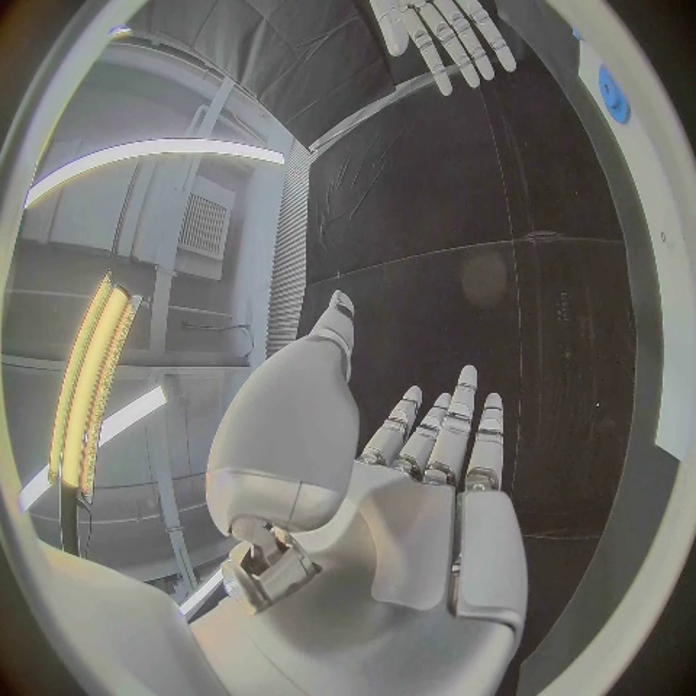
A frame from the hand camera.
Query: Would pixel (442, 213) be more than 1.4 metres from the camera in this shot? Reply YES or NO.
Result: NO
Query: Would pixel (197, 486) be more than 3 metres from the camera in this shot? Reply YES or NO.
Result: NO
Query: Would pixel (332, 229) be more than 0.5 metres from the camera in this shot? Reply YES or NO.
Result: YES
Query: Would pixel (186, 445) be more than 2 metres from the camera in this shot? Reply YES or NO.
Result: NO
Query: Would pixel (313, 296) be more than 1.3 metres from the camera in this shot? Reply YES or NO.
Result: NO
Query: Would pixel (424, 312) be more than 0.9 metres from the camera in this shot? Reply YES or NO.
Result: NO
